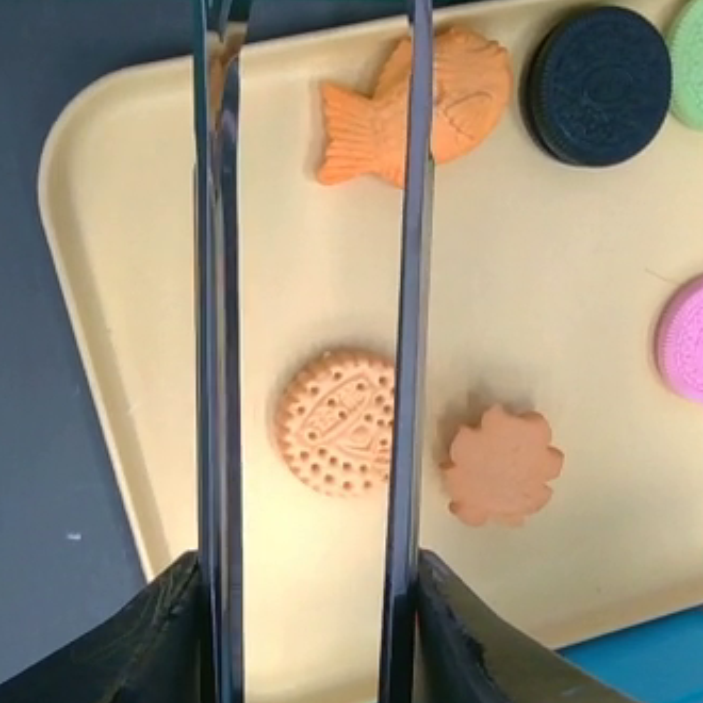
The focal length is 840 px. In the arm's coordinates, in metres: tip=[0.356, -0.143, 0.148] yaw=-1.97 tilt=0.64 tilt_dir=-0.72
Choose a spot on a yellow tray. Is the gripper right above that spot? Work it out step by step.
Yellow tray: pixel (687, 503)
Spot straight below the gripper: (219, 420)
Offset right in the image ≈ 0.180 m
Offset up in the image ≈ -0.043 m
Image right, in the arm's axes = (cos(yaw), sin(yaw)) = (cos(-1.97), sin(-1.97)) = (-0.389, -0.921)
Image up, in the arm's axes = (-sin(yaw), cos(yaw)) = (0.921, -0.389)
Move = offset right × image right + offset up × image up = 0.180 × (-0.389, -0.921) + (-0.043) × (0.921, -0.389) = (-0.110, -0.149) m
New position = tip + move = (0.356, -0.143) + (-0.110, -0.149) = (0.246, -0.292) m
Distance to move = √((-0.110)² + (-0.149)²) = 0.185 m
Lined up (within 0.02 m)? 0.185 ≥ 0.02, so no
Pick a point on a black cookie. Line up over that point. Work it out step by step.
Black cookie: pixel (597, 79)
Spot straight below the gripper: (219, 420)
Offset right in the image ≈ 0.116 m
Offset up in the image ≈ 0.103 m
Image right, in the arm's axes = (cos(yaw), sin(yaw)) = (cos(-1.97), sin(-1.97)) = (-0.389, -0.921)
Image up, in the arm's axes = (-sin(yaw), cos(yaw)) = (0.921, -0.389)
Move = offset right × image right + offset up × image up = 0.116 × (-0.389, -0.921) + 0.103 × (0.921, -0.389) = (0.050, -0.147) m
New position = tip + move = (0.356, -0.143) + (0.050, -0.147) = (0.406, -0.290) m
Distance to move = √(0.050² + (-0.147)²) = 0.155 m
Lined up to begin with (within 0.02 m)? 0.155 ≥ 0.02, so no
